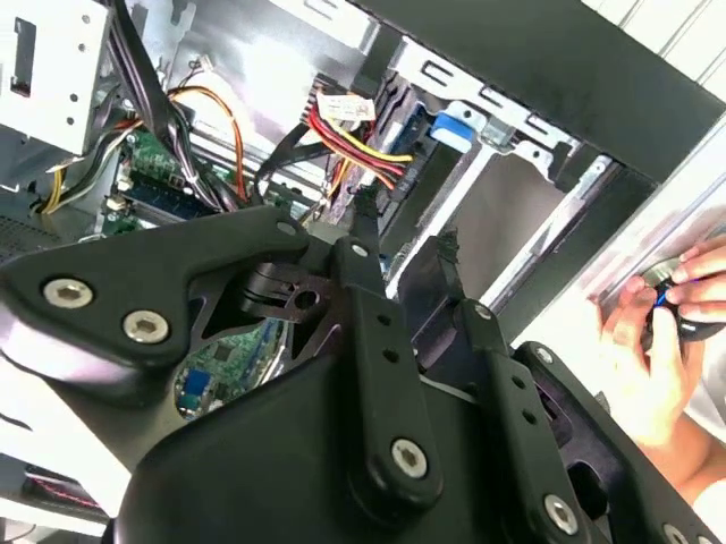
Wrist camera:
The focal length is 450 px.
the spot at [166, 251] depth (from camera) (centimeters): 8.3
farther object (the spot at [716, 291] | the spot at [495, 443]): spot at [716, 291]
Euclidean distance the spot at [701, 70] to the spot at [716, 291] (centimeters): 17.3
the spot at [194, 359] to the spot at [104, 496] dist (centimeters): 41.3
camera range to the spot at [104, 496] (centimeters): 6.4
